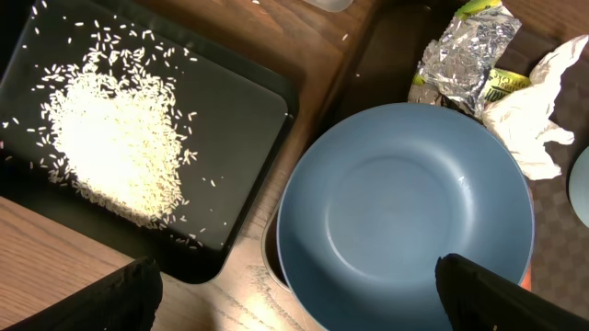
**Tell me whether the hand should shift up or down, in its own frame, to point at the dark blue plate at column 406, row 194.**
down

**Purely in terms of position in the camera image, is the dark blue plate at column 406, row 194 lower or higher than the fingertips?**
higher

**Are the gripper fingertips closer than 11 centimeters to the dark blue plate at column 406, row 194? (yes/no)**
no

